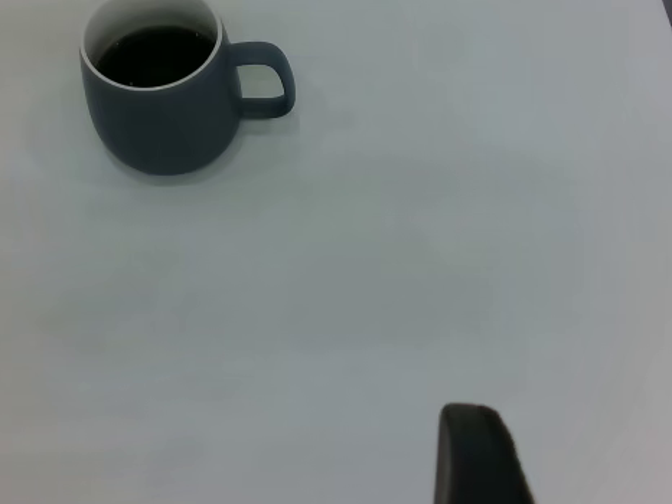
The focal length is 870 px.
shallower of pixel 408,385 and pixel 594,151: pixel 408,385
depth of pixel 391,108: 21 in
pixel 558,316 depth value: 19 in
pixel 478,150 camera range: 20 in
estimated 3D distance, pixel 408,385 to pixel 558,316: 4 in
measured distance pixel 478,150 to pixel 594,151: 3 in
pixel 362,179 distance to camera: 20 in
